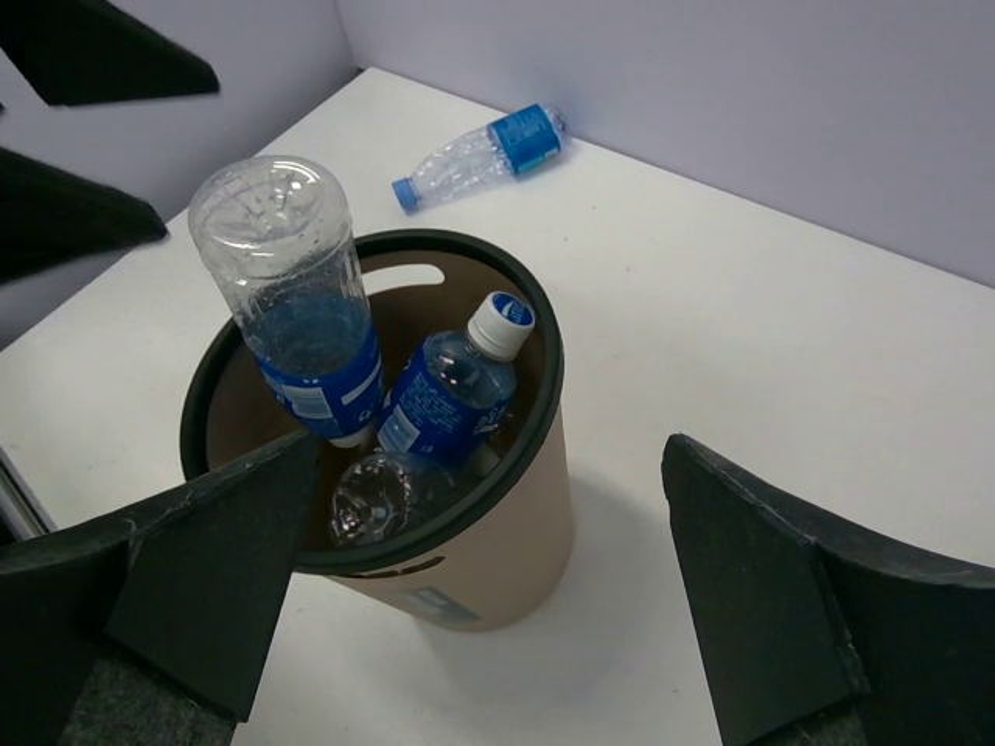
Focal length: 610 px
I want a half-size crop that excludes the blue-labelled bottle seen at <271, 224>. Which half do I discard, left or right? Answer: Left.
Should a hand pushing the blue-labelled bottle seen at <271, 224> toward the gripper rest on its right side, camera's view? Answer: No.
